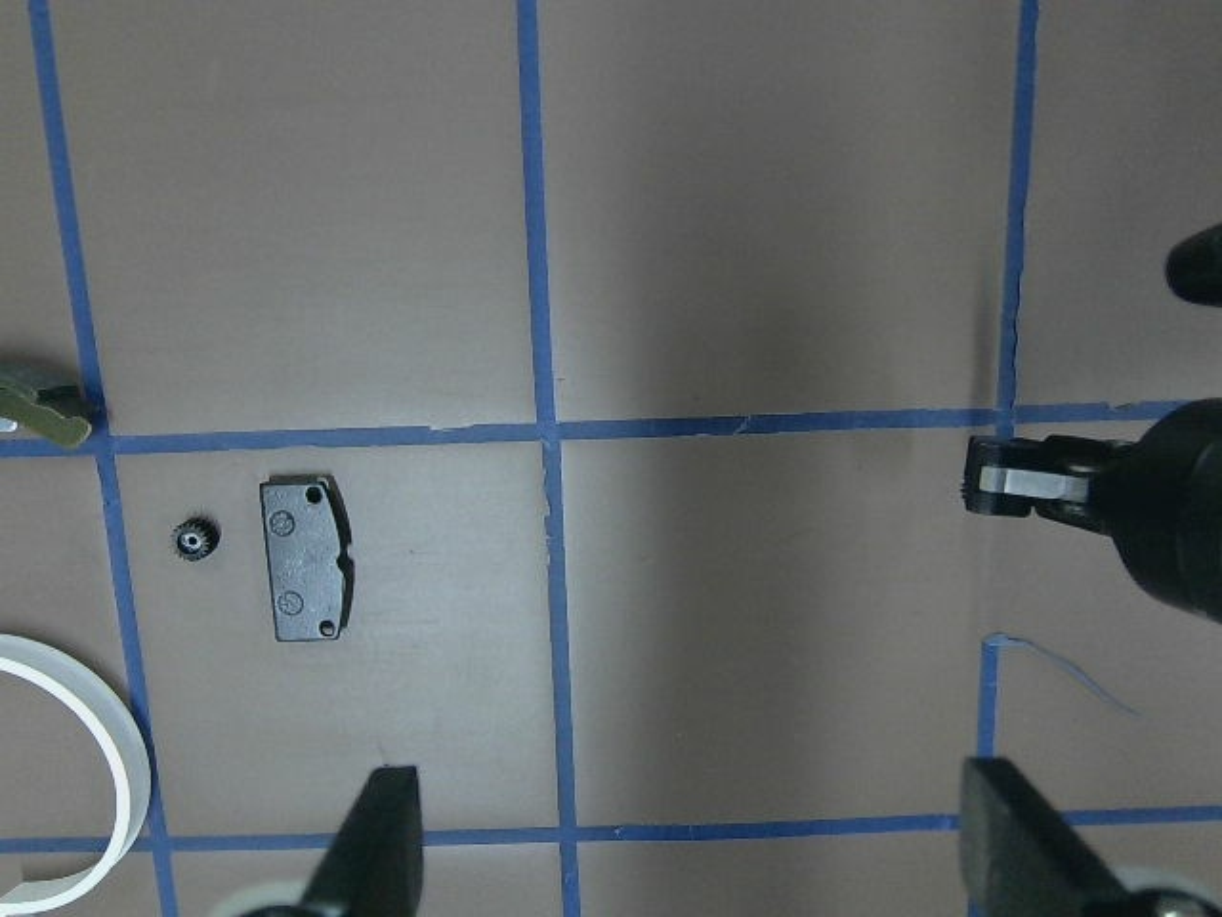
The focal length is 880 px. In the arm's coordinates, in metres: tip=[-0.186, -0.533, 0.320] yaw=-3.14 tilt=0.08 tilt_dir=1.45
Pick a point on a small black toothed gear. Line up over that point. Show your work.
Small black toothed gear: at (197, 535)
Spot straight below the gripper: (645, 460)
Error right in the image ≈ -0.239 m
Error up in the image ≈ -0.038 m
Image right, in the arm's axes = (cos(yaw), sin(yaw)) = (cos(-3.14), sin(-3.14)) = (-1.000, -0.002)
Image up, in the arm's axes = (-sin(yaw), cos(yaw)) = (0.002, -1.000)
Move = error right * image right + error up * image up = -0.239 * (-1.000, -0.002) + (-0.038) * (0.002, -1.000) = (0.239, 0.038) m
Target = tip + move = (-0.186, -0.533) + (0.239, 0.038) = (0.053, -0.495) m
Distance to move = sqrt(0.239^2 + 0.038^2) = 0.242 m
Lined up to begin with (within 0.02 m)? 0.242 >= 0.02, so no
